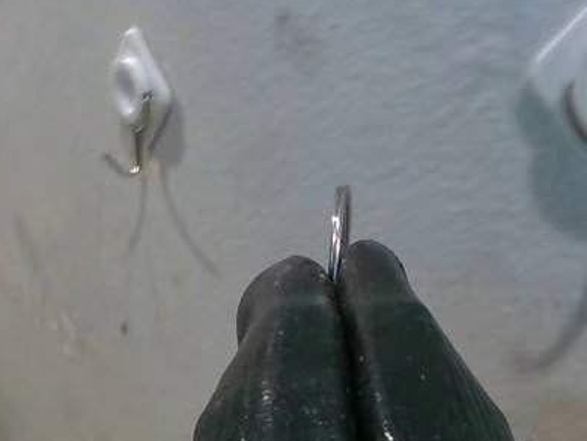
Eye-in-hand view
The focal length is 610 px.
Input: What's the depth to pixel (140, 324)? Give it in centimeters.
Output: About 34.4 centimeters.
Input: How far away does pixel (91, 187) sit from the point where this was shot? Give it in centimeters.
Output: 34.6 centimeters.
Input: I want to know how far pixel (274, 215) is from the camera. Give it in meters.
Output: Roughly 0.223 meters.
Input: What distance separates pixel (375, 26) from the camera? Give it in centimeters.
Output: About 16.8 centimeters from the camera.
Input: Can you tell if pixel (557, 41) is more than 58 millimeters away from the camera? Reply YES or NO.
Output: YES
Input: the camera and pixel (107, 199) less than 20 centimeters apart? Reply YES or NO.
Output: NO
